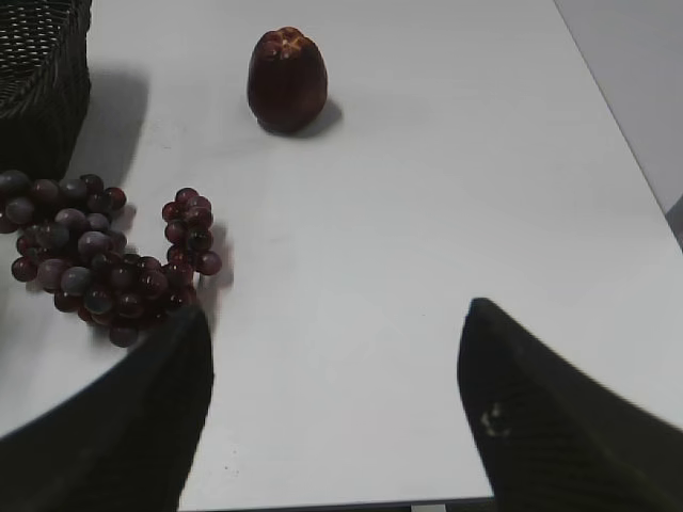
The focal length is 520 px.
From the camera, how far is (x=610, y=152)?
46.4 cm

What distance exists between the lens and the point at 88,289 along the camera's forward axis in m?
0.349

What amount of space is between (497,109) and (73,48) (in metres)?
0.384

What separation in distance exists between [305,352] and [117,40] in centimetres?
45.5

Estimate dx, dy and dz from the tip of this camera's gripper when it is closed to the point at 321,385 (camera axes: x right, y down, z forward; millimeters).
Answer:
(-14, 74, 230)

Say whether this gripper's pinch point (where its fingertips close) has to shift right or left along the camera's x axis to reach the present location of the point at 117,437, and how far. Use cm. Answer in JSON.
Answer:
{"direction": "left", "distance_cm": 2.8}

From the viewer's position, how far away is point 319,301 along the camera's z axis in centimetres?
38.9

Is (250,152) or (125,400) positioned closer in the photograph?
(125,400)

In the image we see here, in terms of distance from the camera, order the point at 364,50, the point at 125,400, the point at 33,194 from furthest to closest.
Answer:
the point at 364,50
the point at 33,194
the point at 125,400

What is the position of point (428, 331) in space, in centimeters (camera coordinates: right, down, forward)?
(5.9, 6.6, 36.8)

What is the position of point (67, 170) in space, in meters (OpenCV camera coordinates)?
(-0.253, -0.061, 0.484)

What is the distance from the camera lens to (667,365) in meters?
0.338

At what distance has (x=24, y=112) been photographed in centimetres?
38.5

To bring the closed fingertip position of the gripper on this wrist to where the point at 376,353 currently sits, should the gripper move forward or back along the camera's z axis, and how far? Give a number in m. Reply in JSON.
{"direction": "forward", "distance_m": 0.240}

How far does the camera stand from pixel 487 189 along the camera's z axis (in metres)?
0.445

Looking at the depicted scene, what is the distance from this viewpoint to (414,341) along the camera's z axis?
0.364 metres

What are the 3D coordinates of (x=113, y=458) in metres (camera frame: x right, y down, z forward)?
(-0.029, 0.028, 0.066)

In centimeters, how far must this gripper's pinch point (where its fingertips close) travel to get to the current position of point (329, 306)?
26.6

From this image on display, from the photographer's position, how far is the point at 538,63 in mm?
554

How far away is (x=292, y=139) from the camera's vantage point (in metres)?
0.499

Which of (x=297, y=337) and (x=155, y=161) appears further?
(x=155, y=161)

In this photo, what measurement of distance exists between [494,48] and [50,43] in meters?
0.462

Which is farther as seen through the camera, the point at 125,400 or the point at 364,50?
the point at 364,50

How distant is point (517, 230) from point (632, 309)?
97 mm

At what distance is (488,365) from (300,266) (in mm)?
309

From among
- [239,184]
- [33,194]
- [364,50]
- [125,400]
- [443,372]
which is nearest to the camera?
[125,400]

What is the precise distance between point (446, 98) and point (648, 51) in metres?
0.175
